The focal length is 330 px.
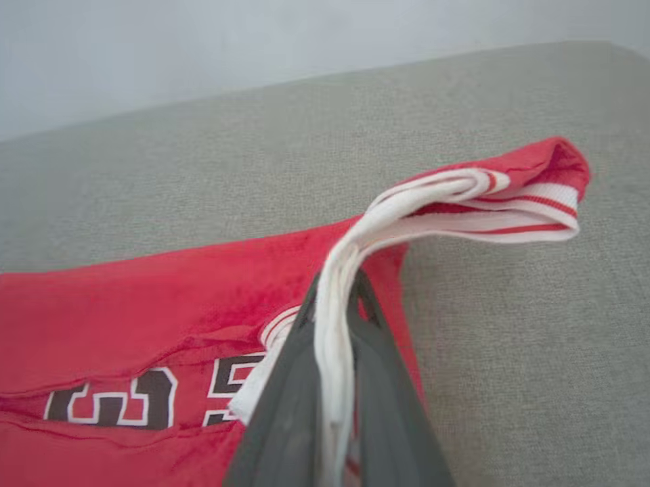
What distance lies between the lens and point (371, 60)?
20.53 inches

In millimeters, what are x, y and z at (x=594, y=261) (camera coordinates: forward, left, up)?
(170, -150, -9)

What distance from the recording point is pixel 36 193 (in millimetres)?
320

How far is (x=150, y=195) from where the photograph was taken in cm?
28.0

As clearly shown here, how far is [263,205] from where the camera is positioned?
0.24m

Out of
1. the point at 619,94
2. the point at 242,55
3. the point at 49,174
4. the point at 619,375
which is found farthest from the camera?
the point at 242,55

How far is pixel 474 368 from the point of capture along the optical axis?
153mm

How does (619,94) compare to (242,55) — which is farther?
(242,55)

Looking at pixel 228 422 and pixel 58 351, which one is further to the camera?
pixel 58 351

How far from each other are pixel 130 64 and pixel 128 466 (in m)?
0.60

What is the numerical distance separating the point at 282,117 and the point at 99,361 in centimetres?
24.4

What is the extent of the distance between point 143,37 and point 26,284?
0.45 metres

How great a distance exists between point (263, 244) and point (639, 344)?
20.9cm

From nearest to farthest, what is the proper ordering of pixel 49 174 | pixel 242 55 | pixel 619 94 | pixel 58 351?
1. pixel 58 351
2. pixel 619 94
3. pixel 49 174
4. pixel 242 55

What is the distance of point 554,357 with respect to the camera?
0.15m

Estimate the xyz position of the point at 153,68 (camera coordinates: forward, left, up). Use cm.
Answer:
(55.6, 26.9, 27.5)

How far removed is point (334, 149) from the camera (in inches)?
10.69

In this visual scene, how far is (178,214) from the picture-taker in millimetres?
258

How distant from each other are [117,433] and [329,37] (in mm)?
534

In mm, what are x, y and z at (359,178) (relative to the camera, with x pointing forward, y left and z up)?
(243, -26, 47)

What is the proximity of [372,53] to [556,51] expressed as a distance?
0.866 feet

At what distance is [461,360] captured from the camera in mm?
156

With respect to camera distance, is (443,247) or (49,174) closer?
(443,247)
